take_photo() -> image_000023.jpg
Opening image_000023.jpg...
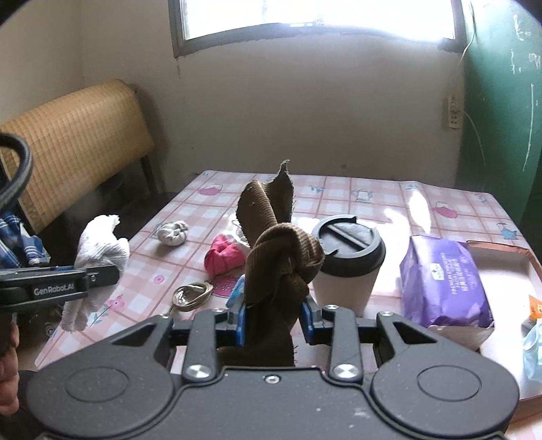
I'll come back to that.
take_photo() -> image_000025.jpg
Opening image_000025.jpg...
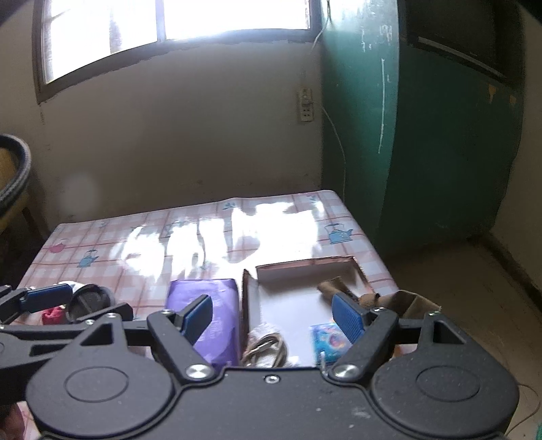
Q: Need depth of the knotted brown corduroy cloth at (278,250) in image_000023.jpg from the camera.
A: Its depth is about 116 mm.
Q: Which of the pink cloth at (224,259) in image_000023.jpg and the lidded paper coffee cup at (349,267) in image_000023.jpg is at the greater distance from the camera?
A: The pink cloth, by depth.
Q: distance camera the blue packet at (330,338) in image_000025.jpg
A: Roughly 270 mm.
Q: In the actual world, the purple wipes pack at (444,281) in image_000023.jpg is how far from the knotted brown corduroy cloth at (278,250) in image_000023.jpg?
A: 227 mm
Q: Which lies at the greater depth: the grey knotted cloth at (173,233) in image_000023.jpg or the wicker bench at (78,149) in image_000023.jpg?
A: The wicker bench.
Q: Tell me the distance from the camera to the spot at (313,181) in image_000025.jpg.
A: 1318 mm, roughly.
